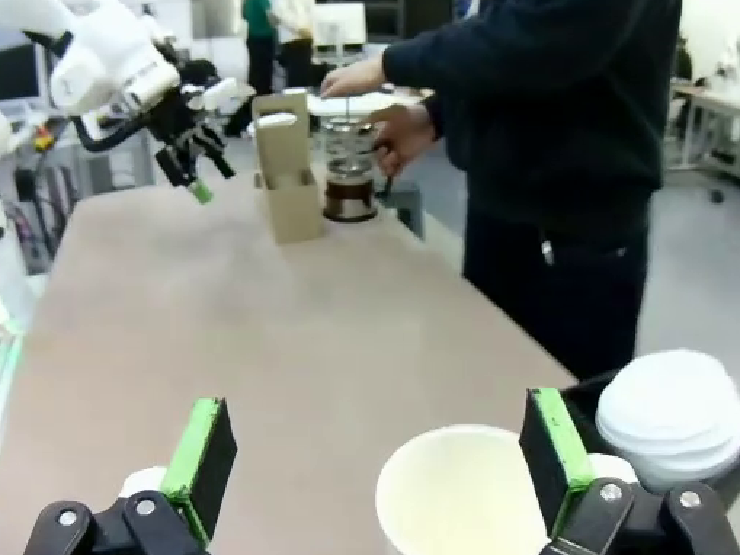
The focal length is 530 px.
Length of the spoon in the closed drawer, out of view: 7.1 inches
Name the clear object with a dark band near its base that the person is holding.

A French press

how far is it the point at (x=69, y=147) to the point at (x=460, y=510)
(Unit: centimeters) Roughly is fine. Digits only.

238

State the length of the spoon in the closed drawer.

The spoon in the closed drawer is 7.1 inches long.

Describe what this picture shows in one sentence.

A person in dark clothes handles a French press at the far end of a long table, seen from between two gripper fingers, with a white robot arm at the upper left.

